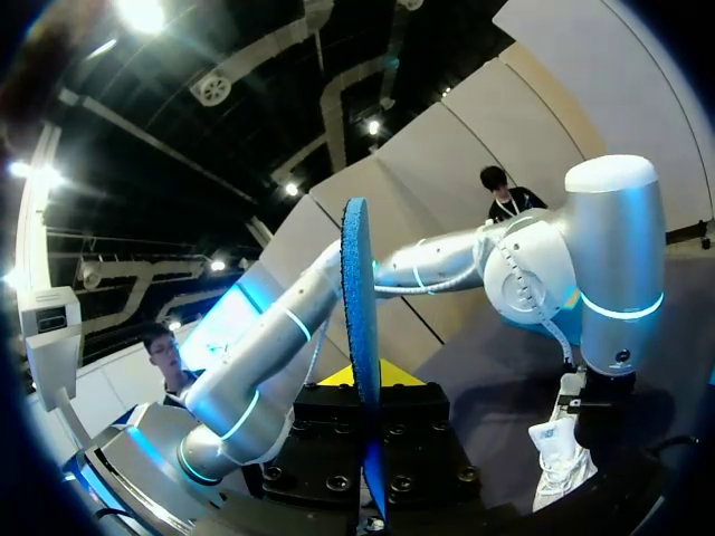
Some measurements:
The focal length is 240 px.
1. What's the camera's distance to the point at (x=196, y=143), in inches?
Its depth is about 107.8 inches.
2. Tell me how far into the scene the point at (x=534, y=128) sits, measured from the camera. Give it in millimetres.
Its depth is about 1401 millimetres.
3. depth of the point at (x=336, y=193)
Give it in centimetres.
Depth: 168.0 centimetres.
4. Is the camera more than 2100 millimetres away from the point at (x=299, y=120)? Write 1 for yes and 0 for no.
1
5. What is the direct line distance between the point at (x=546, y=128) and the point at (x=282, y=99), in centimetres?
I'd say 416.3 centimetres.
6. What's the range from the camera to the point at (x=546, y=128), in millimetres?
It's roughly 1348 millimetres from the lens.
